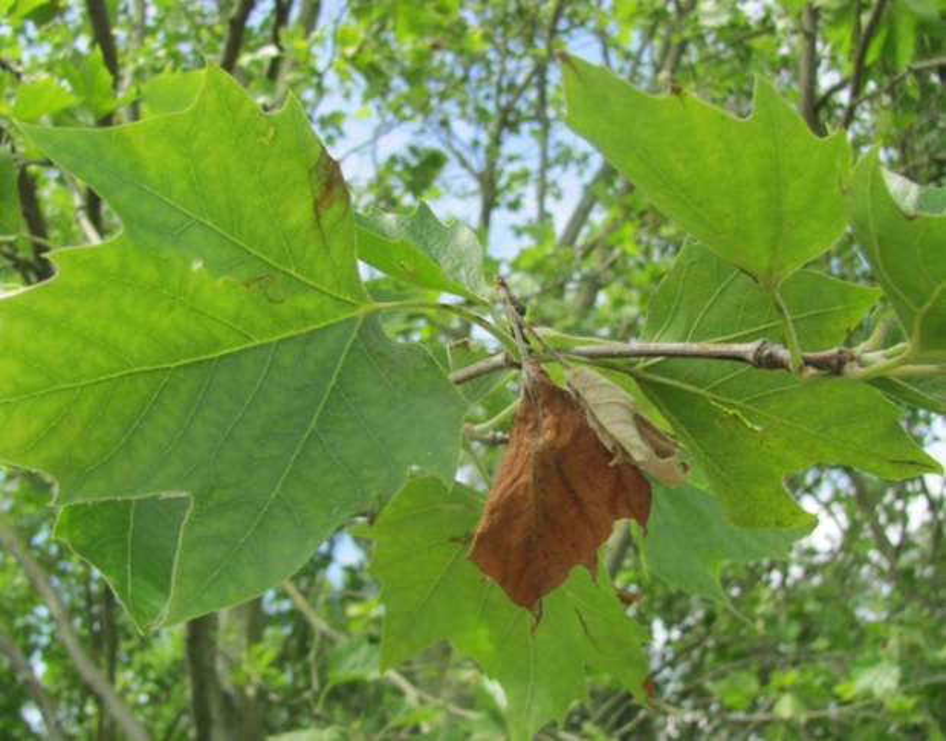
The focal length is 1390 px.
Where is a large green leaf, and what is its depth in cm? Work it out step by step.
Location: (211, 362)
Opposite edges: (207, 74), (225, 601)
Span in the image = √((225 - 207)² + (601 - 74)²) = 527 px
Physical span ≈ 18.1 cm
Distance from the camera = focal length × physical span / span in the image = 1390 × 18.1 / 527 = 47.7 cm
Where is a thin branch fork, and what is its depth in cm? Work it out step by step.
Location: (682, 349)
Opposite edges: (450, 376), (850, 352)
Span in the image = √((850 - 450)² + (376 - 352)²) = 401 px
Physical span ≈ 13.7 cm
Distance from the camera = focal length × physical span / span in the image = 1390 × 13.7 / 401 = 47.5 cm
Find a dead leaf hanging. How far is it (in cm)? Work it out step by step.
Location: (553, 497)
Opposite edges: (526, 607), (572, 396)
Span in the image = √((572 - 526)² + (607 - 396)²) = 216 px
Physical span ≈ 7.4 cm
Distance from the camera = focal length × physical span / span in the image = 1390 × 7.4 / 216 = 47.6 cm
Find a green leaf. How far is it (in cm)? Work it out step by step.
Location: (720, 167)
Opposite edges: (564, 81), (842, 231)
Span in the image = √((842 - 564)² + (231 - 81)²) = 316 px
Physical span ≈ 10.0 cm
Distance from the camera = focal length × physical span / span in the image = 1390 × 10.0 / 316 = 44.0 cm
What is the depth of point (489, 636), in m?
0.639
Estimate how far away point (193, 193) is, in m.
0.475
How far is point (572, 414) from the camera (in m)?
0.477
